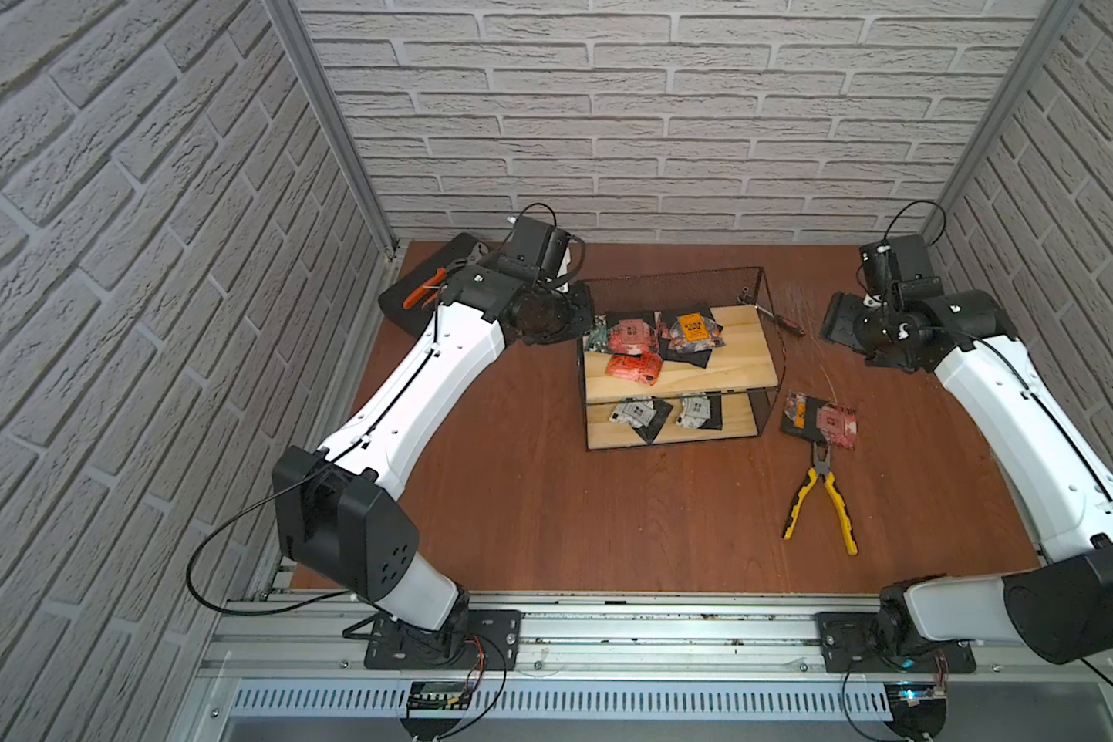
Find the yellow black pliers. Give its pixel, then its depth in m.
(821, 452), 0.923 m
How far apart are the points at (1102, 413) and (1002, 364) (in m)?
0.478
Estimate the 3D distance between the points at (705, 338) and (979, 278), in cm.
59.9
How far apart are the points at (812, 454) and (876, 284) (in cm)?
40.8
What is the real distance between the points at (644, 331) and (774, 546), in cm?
37.8
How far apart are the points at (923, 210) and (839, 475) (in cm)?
62.1
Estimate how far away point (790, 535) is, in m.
0.841
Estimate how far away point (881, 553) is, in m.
0.836
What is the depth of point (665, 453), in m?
0.933
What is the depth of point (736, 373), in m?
0.835
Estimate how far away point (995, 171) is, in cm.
102.9
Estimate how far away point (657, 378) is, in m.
0.824
